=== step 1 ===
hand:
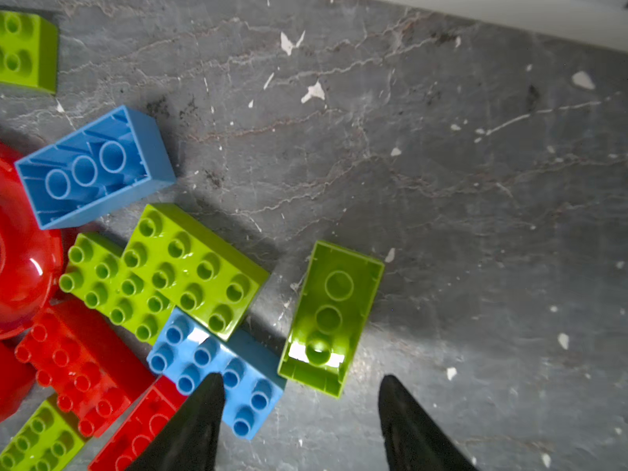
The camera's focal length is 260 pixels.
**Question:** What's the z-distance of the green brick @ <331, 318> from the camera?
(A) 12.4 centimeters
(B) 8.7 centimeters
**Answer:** (A) 12.4 centimeters

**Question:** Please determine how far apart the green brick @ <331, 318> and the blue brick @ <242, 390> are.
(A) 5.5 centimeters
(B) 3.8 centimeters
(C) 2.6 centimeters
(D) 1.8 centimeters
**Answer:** (A) 5.5 centimeters

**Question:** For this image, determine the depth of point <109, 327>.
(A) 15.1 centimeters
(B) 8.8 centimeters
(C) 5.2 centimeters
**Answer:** (A) 15.1 centimeters

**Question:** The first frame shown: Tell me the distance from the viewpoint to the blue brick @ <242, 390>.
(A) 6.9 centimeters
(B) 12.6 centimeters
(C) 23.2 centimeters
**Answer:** (B) 12.6 centimeters

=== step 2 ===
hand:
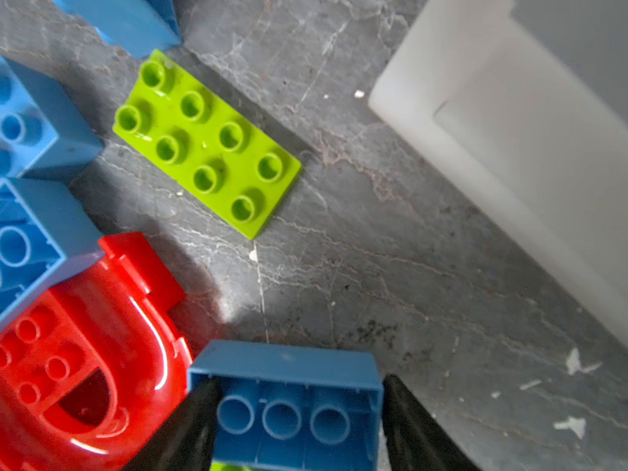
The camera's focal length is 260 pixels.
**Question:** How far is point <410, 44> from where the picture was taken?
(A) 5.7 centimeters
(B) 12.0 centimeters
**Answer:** (A) 5.7 centimeters

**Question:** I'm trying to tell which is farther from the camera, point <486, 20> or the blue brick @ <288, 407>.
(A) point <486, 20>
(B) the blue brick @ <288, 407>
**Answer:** (B) the blue brick @ <288, 407>

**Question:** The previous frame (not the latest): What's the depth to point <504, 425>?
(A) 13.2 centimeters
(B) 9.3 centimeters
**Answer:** (A) 13.2 centimeters

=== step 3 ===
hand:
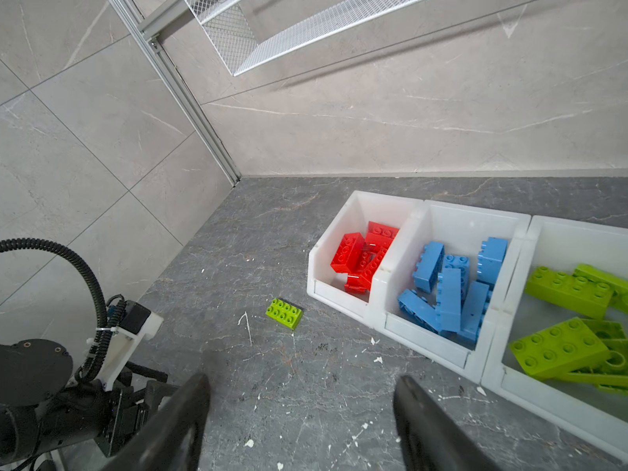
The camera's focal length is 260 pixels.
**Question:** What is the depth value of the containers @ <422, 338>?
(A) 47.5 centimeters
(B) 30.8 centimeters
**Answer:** (B) 30.8 centimeters

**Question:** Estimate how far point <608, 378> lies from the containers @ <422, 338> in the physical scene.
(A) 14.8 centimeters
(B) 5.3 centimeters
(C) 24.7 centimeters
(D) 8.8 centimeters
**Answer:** (A) 14.8 centimeters

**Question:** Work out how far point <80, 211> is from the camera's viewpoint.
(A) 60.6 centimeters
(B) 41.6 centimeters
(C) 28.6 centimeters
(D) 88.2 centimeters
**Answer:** (A) 60.6 centimeters

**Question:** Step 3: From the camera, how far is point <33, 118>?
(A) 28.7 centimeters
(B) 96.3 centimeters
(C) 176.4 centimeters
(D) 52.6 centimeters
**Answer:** (D) 52.6 centimeters

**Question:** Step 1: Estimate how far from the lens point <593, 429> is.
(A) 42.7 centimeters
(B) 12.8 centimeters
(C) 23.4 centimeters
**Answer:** (B) 12.8 centimeters

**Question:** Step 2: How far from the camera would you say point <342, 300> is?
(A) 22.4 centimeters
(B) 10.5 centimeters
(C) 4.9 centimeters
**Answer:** (B) 10.5 centimeters

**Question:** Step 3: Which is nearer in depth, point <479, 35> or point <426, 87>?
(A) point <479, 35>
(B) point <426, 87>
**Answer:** (A) point <479, 35>

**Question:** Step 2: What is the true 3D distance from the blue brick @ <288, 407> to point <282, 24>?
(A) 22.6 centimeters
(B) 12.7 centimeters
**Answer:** (B) 12.7 centimeters

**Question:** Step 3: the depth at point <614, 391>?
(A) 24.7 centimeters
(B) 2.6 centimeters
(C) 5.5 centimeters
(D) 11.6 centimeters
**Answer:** (A) 24.7 centimeters

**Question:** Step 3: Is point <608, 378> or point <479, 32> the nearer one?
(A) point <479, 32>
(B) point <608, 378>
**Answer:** (B) point <608, 378>

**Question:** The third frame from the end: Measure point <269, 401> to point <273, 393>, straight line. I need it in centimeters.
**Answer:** 0.4 centimeters

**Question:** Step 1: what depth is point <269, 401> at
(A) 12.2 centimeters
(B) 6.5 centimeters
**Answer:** (A) 12.2 centimeters

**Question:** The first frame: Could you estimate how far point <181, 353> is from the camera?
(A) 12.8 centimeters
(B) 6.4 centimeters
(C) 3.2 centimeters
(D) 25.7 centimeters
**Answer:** (A) 12.8 centimeters

